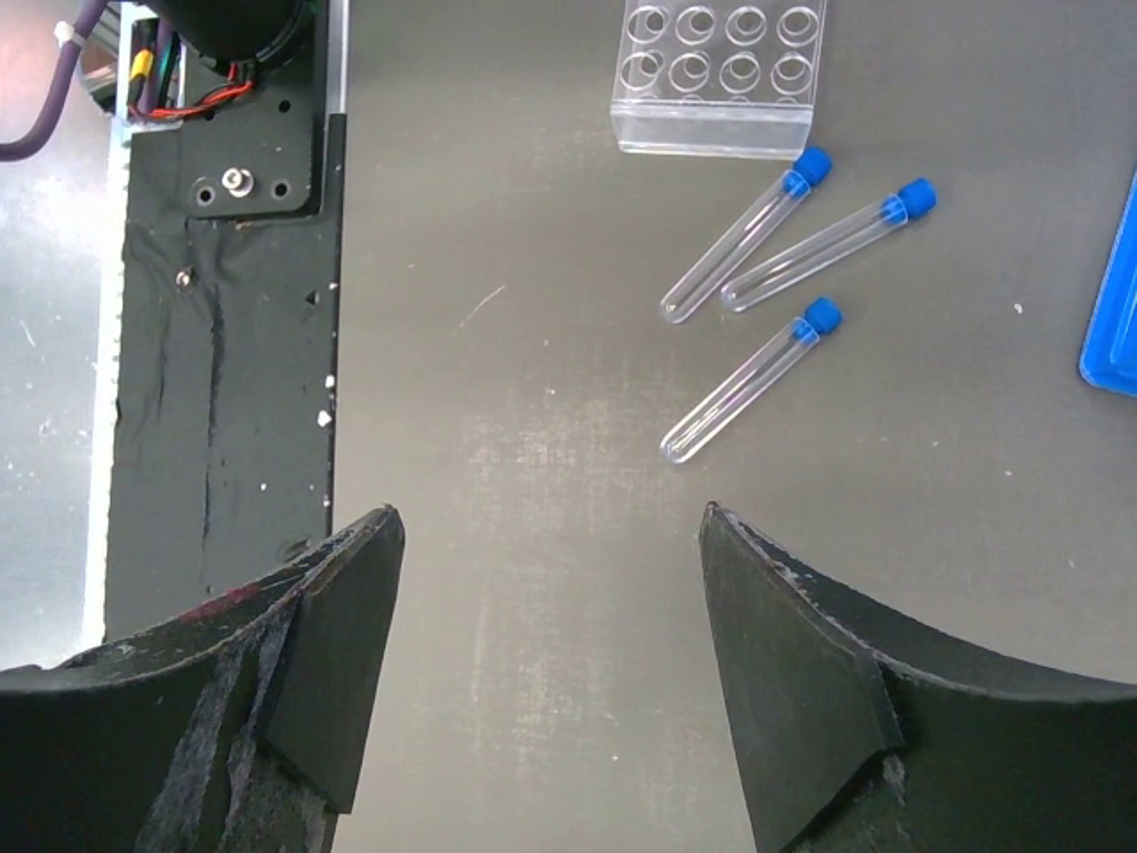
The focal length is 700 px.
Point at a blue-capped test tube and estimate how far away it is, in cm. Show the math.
Pixel: (811, 169)
Endpoints: (665, 319), (825, 154)
Apparent span = √((825 − 665)² + (319 − 154)²) = 230 px
Physical span ≈ 8.9 cm
Depth = focal length × physical span / apparent span = 700 × 8.9 / 230 = 27.1 cm
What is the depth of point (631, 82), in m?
0.27
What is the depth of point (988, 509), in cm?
26.2
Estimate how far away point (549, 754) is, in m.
0.29
